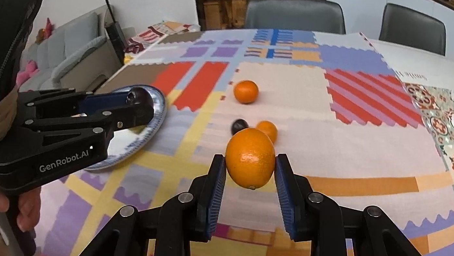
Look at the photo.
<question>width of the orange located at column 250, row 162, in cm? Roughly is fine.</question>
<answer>I'd estimate 3cm.</answer>
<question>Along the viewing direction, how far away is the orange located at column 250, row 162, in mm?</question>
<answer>The orange located at column 250, row 162 sits about 106mm away.</answer>
